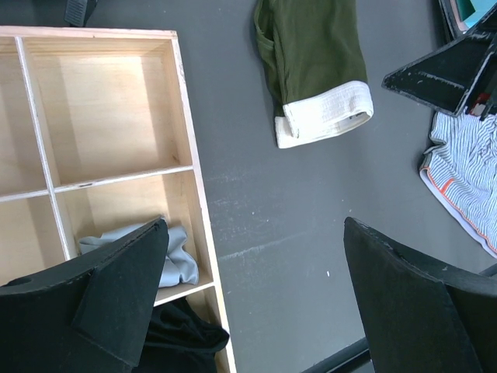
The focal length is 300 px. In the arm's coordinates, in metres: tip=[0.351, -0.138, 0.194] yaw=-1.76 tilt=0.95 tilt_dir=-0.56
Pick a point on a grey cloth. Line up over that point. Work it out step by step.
Grey cloth: at (180, 270)
Where the gripper would land: (177, 204)
Gap right in the image ≈ -0.004 m
Gap up in the image ≈ -0.057 m
Image right, in the arm's axes = (cos(yaw), sin(yaw)) = (cos(-1.76), sin(-1.76)) = (-0.188, -0.982)
Image up, in the arm's axes = (-sin(yaw), cos(yaw)) = (0.982, -0.188)
Move = gap right × image right + gap up × image up = -0.004 × (-0.188, -0.982) + (-0.057) × (0.982, -0.188) = (-0.055, 0.015) m
Goal = tip + move = (0.351, -0.138) + (-0.055, 0.015) = (0.296, -0.123) m
Distance to move = √((-0.055)² + 0.015²) = 0.057 m
Lined up already (within 0.02 m)? 0.057 ≥ 0.02, so no
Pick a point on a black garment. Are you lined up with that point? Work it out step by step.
Black garment: at (182, 342)
Where the gripper would land: (177, 204)
Gap right in the image ≈ -0.005 m
Gap up in the image ≈ -0.120 m
Image right, in the arm's axes = (cos(yaw), sin(yaw)) = (cos(-1.76), sin(-1.76)) = (-0.188, -0.982)
Image up, in the arm's axes = (-sin(yaw), cos(yaw)) = (0.982, -0.188)
Move = gap right × image right + gap up × image up = -0.005 × (-0.188, -0.982) + (-0.120) × (0.982, -0.188) = (-0.117, 0.027) m
Goal = tip + move = (0.351, -0.138) + (-0.117, 0.027) = (0.234, -0.111) m
Distance to move = √((-0.117)² + 0.027²) = 0.120 m
Lined up (within 0.02 m)? 0.120 ≥ 0.02, so no
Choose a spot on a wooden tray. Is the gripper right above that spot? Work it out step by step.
Wooden tray: at (99, 155)
Where the gripper would land: (177, 204)
Gap right in the image ≈ -0.071 m
Gap up in the image ≈ 0.046 m
Image right, in the arm's axes = (cos(yaw), sin(yaw)) = (cos(-1.76), sin(-1.76)) = (-0.188, -0.982)
Image up, in the arm's axes = (-sin(yaw), cos(yaw)) = (0.982, -0.188)
Move = gap right × image right + gap up × image up = -0.071 × (-0.188, -0.982) + 0.046 × (0.982, -0.188) = (0.059, 0.061) m
Goal = tip + move = (0.351, -0.138) + (0.059, 0.061) = (0.410, -0.077) m
Distance to move = √(0.059² + 0.061²) = 0.085 m
Lined up (within 0.02 m)? 0.085 ≥ 0.02, so no
